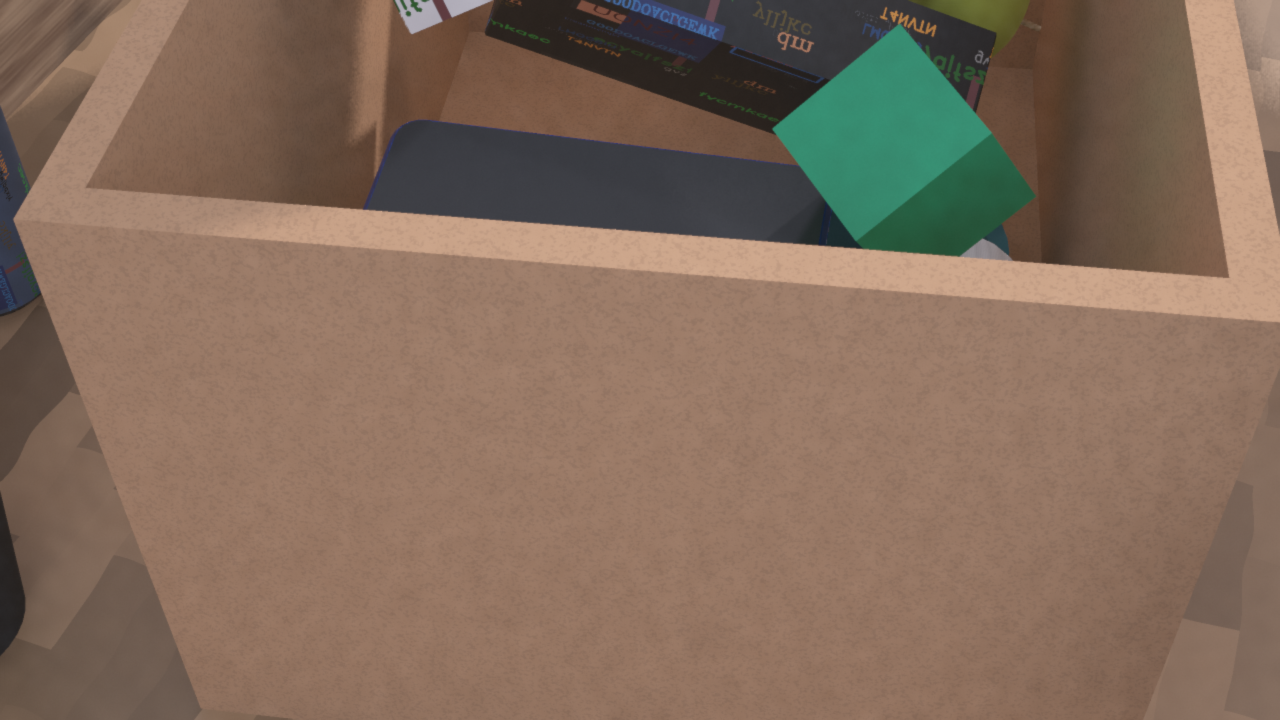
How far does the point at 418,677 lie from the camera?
52.7 centimetres

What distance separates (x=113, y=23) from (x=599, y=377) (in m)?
0.521

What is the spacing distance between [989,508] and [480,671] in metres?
0.177

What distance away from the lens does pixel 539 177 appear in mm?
523

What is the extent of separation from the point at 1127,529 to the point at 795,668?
114 millimetres

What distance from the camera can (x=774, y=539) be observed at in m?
0.452

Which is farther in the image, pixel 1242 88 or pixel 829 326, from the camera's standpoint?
pixel 1242 88

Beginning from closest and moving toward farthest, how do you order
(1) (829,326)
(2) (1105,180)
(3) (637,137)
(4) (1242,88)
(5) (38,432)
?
(1) (829,326), (4) (1242,88), (2) (1105,180), (5) (38,432), (3) (637,137)

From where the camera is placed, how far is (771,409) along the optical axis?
414 mm

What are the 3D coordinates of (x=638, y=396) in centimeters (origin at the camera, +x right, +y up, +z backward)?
(0.0, -0.9, -41.7)

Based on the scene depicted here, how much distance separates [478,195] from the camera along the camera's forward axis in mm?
519

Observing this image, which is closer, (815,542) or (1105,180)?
(815,542)

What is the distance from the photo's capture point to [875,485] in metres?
0.430

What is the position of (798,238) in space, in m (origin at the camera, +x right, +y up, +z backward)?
(0.048, 0.037, -0.505)

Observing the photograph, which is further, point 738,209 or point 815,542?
point 738,209

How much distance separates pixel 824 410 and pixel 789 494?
3.5cm

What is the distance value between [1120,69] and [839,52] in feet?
0.318

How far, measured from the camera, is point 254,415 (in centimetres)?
44.2

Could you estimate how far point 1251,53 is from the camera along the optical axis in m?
0.804

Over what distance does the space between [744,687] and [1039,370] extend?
163 millimetres

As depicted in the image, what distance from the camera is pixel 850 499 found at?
0.435 m

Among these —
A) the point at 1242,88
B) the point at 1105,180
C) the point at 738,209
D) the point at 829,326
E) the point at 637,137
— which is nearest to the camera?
the point at 829,326

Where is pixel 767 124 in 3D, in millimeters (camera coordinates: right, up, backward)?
(51, 94, -663)
